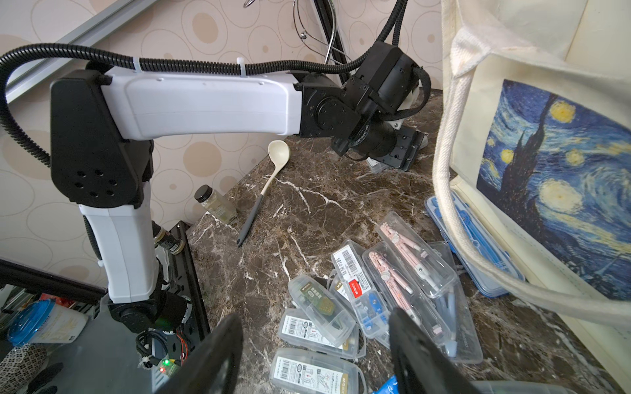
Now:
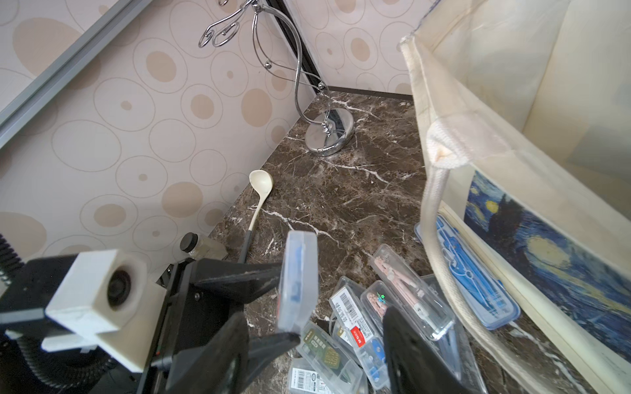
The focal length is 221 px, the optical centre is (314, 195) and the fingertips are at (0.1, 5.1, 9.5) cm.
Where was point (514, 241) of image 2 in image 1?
[526, 193]
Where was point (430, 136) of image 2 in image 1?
[455, 43]
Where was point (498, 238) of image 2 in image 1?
[510, 194]
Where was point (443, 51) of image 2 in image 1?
out of view
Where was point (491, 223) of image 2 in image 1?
[504, 177]
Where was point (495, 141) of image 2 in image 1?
[517, 41]
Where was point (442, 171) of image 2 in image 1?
[463, 81]
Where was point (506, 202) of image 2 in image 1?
[522, 146]
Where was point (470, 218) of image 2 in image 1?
[484, 178]
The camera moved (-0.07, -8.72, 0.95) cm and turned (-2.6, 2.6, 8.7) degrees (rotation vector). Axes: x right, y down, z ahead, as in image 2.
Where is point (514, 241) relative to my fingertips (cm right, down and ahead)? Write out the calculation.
Match in image 1: (526, 193)
Lens distortion: small
Corrected for the turn = (526, 193) rotated by (2.6, -2.6, -8.7) degrees = (505, 153)
Disparity in y = 153 - 241 = -88 px
Pixels from centre = 153 - 195 = -42 px
Depth = (focal length * move down - pixels from centre * move ahead) / disparity = (221 * (-8.72) - (-42) * 0.95) / (-88) = (-1927.12 - (-39.9)) / (-88) = -1887.22 / (-88) = 21.4 cm
Right of the camera ≈ 19.5 cm
Down from the camera ≈ 4.2 cm
From the fingertips = (right, down, depth) - fingertips = (19.5, 4.2, 21.4) - (0.1, 5.1, 9.5) = (19.4, -0.9, 11.9) cm
Would the fingertips close on that exact spot? no
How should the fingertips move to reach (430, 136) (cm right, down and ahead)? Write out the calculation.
Match in image 1: (455, 43)
Lens distortion: small
Corrected for the turn = (455, 43) rotated by (2.6, -2.6, -8.7) degrees = (421, 13)
Disparity in y = 13 - 136 = -123 px
Pixels from centre = 13 - 195 = -182 px
Depth = (focal length * move down - pixels from centre * move ahead) / disparity = (221 * (-8.72) - (-182) * 0.95) / (-123) = (-1927.12 - (-172.9)) / (-123) = -1754.22 / (-123) = 14.3 cm
Right of the camera ≈ 7.5 cm
Down from the camera ≈ -3.6 cm
From the fingertips = (right, down, depth) - fingertips = (7.5, -3.6, 14.3) - (0.1, 5.1, 9.5) = (7.4, -8.7, 4.8) cm
Would the fingertips close on that exact spot? no
